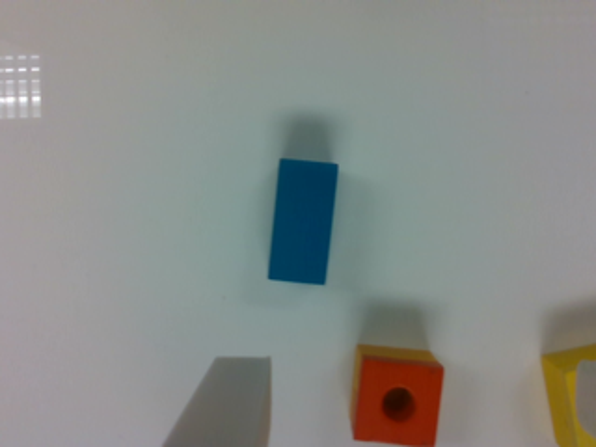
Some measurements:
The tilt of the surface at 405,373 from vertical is 89°.
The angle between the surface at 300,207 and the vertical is 89°.
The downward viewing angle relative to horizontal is 88°.
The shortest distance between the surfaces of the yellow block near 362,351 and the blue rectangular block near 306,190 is 1.6 inches.
